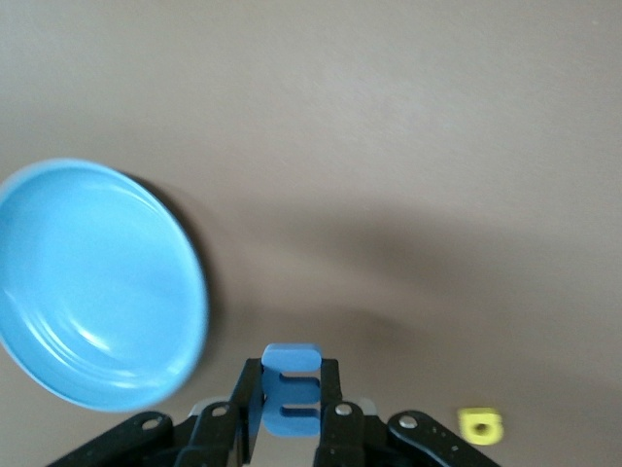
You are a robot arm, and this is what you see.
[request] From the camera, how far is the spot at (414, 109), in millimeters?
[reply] Looks like 241 mm.
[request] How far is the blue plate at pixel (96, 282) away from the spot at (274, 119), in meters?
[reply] Estimated: 0.196 m.
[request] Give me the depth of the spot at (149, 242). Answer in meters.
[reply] The depth is 0.286 m.
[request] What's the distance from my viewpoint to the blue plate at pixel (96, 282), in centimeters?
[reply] It's 30.4 cm away.
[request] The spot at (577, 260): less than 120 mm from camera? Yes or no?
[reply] No
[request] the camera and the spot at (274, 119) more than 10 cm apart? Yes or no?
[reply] Yes
